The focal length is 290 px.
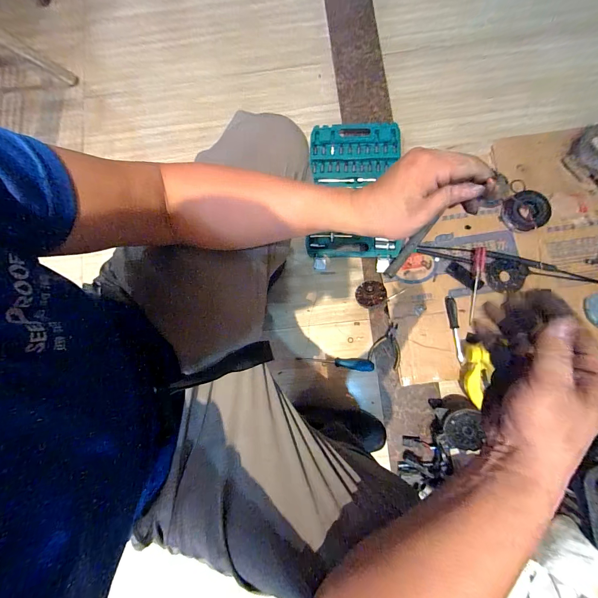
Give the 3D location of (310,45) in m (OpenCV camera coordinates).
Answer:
(0.038, -0.808, 0.916)

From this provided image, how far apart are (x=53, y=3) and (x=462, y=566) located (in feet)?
5.625

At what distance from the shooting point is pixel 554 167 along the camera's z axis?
0.814 meters

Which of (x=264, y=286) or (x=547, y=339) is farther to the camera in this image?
(x=264, y=286)

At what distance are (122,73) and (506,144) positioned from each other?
1.217m

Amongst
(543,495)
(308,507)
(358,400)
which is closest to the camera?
(543,495)

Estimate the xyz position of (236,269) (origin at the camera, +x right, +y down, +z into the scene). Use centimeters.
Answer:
(-8.6, -4.0, 39.2)

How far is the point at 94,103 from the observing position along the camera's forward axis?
0.914 meters

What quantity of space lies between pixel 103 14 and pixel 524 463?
157.3 centimetres

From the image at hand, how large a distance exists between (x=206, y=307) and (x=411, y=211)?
27.3cm

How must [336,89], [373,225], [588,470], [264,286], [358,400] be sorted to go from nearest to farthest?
[373,225] → [264,286] → [588,470] → [358,400] → [336,89]

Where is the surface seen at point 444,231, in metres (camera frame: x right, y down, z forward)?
(0.398, -0.185, 0.784)

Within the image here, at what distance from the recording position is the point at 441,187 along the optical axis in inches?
10.21

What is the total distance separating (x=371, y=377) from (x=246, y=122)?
62.2 cm

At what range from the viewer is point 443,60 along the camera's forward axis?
0.898m

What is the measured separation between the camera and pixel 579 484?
0.447 metres

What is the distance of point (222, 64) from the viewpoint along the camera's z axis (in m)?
0.912

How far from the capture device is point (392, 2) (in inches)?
37.20

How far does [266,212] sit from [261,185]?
29mm

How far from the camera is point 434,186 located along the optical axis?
0.254 meters

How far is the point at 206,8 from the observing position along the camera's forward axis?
3.137 ft

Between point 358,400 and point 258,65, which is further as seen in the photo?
point 258,65
